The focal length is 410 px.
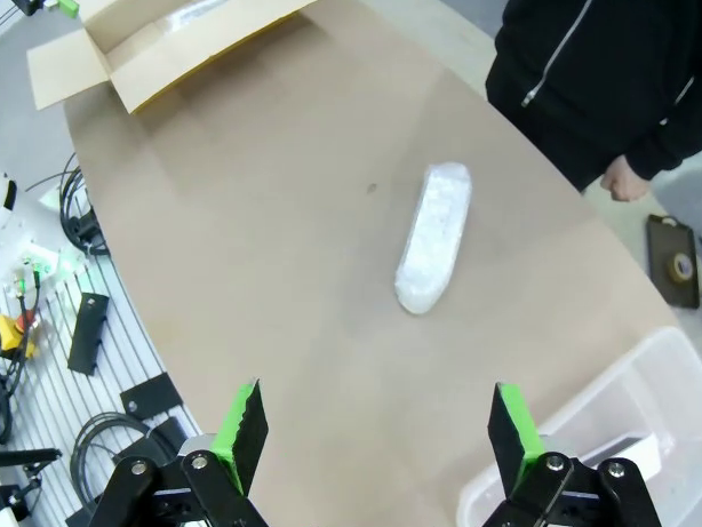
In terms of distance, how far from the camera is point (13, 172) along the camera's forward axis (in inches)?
69.75

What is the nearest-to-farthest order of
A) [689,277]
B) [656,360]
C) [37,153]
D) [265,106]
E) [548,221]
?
[656,360] < [548,221] < [265,106] < [689,277] < [37,153]

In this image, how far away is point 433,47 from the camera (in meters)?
1.799

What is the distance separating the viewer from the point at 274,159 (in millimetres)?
572

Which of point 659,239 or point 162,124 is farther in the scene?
point 659,239

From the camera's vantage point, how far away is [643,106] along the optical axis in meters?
0.487

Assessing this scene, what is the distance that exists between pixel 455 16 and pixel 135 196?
6.538 ft

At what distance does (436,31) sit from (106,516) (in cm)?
221.1

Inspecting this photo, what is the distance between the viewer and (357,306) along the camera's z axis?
0.494m

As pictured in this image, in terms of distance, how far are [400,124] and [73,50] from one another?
608 millimetres

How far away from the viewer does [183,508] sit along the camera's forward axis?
0.086 meters

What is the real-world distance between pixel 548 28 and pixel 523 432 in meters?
0.632

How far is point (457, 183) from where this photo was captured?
0.456 metres

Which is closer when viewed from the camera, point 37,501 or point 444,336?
point 444,336

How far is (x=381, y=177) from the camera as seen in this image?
55.2cm

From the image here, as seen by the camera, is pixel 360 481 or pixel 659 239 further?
pixel 659 239

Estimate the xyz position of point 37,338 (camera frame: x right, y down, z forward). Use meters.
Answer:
(-0.629, 0.146, 0.651)

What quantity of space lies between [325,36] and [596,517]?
2.462 feet

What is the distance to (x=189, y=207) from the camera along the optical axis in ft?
1.824

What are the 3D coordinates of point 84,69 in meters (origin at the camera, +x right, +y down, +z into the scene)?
(-0.450, -0.331, 0.542)

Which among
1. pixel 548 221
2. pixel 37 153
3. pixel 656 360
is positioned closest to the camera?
pixel 656 360

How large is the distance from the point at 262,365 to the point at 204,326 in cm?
9.2

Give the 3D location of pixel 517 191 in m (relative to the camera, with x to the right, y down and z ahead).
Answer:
(0.229, -0.100, 0.535)
